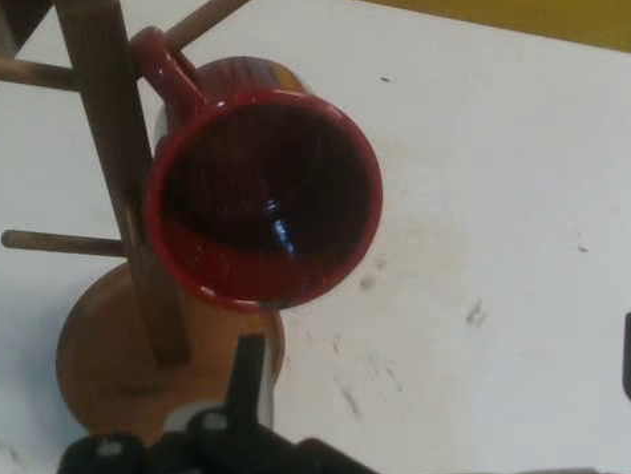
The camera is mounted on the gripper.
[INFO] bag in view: no
